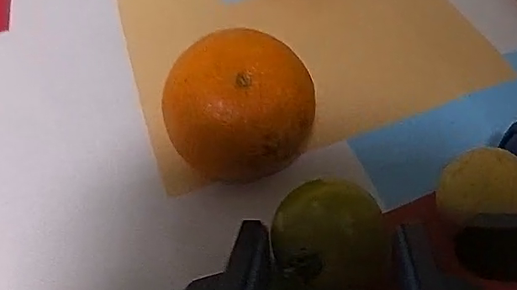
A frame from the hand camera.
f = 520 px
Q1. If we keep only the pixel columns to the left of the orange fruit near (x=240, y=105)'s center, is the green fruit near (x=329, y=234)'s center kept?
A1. no

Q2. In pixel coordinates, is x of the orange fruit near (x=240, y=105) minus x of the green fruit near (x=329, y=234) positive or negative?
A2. negative

